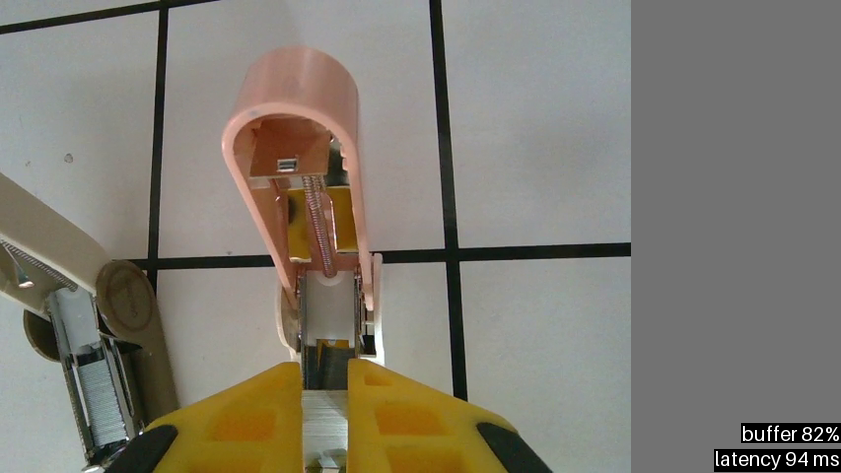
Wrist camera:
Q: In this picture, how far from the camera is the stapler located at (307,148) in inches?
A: ~2.5 inches
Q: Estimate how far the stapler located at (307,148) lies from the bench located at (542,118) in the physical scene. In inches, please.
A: ~3.7 inches
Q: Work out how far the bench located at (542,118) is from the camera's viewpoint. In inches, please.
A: ~4.7 inches
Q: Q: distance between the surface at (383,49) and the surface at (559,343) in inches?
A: ~4.2 inches
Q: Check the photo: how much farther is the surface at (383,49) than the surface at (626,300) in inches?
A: ~0.9 inches
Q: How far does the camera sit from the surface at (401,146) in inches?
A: ~4.9 inches
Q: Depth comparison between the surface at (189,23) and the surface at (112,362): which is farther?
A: the surface at (189,23)
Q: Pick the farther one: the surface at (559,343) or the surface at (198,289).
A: the surface at (198,289)
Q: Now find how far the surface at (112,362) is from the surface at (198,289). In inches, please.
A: ~1.3 inches
